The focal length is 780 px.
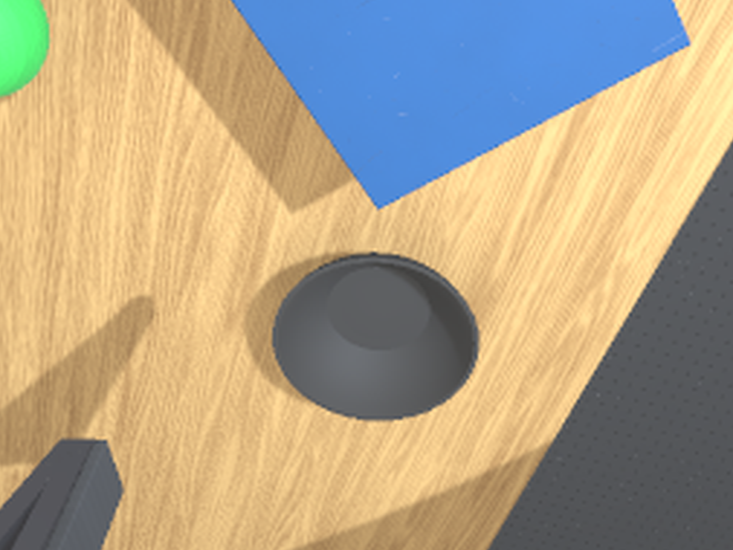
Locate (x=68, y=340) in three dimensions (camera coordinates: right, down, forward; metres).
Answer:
(-0.192, 0.042, 0.511)

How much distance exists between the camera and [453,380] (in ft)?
1.530

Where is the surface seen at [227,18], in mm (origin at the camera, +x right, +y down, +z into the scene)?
(-69, -128, 390)

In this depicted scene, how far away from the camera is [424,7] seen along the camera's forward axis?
29.7cm

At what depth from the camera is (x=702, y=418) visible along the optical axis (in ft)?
4.609

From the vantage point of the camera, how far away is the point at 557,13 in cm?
29.4

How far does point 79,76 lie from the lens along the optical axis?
16.22 inches

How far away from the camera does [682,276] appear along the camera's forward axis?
48.83 inches

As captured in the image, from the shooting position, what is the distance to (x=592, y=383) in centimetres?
137.5

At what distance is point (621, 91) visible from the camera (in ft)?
1.301
